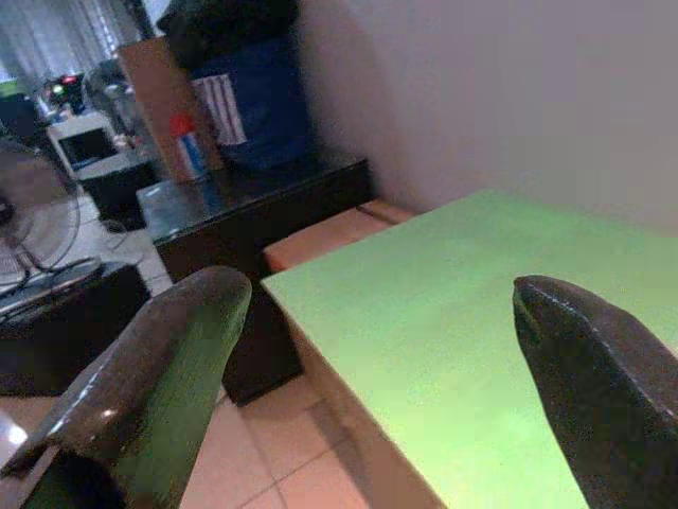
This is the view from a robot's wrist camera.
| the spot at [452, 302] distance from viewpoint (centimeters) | 49.1 |
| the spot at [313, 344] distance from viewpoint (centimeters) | 47.2 |
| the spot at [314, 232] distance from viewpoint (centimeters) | 93.7 |
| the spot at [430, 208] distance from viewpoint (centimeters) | 88.9 |
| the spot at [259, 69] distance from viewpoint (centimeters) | 103.2 |
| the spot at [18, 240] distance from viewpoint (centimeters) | 120.4 |
